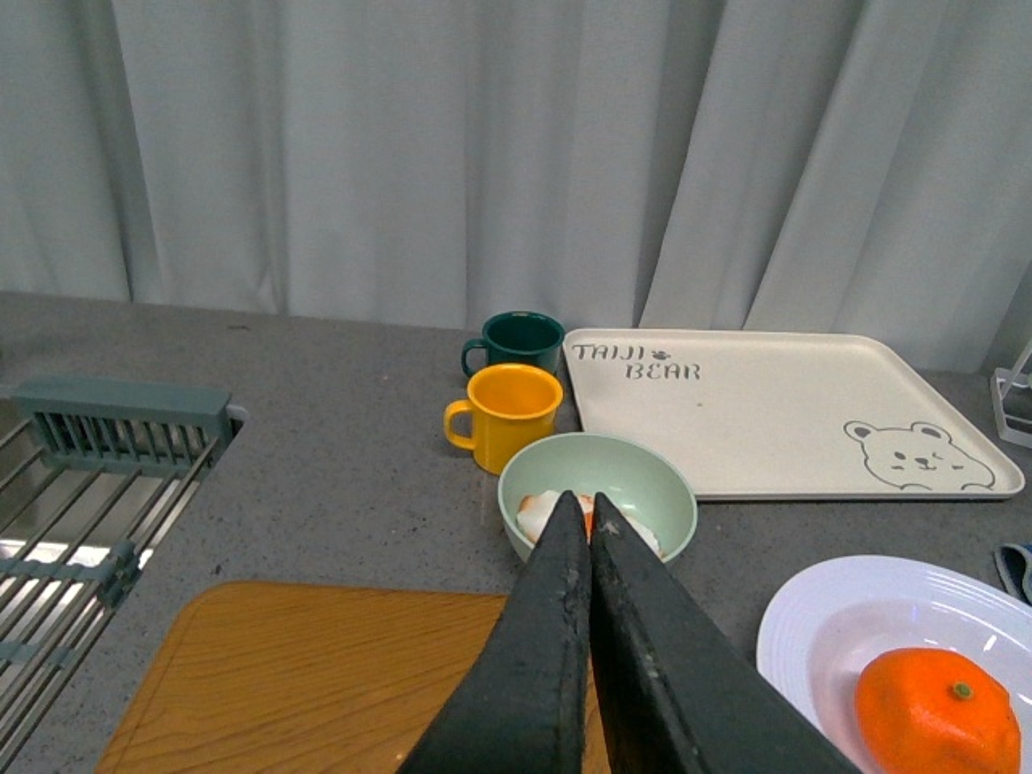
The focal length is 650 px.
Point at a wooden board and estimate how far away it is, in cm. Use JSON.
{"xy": [274, 676], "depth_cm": 36.7}
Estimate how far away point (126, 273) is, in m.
0.76
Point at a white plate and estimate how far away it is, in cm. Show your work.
Position in the image: (758, 415)
Endpoints: (579, 412), (968, 421)
Apparent size = √((968 − 579)² + (421 − 412)²) = 389 px
Real size ≈ 39.2 cm
Depth = focal length × real size / apparent size = 650 × 39.2 / 389 = 65.5 cm
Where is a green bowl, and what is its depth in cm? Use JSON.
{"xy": [589, 463], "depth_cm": 50.1}
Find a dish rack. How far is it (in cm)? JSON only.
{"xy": [105, 458], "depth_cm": 62.1}
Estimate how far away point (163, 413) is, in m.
0.59
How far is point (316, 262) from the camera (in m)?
0.72
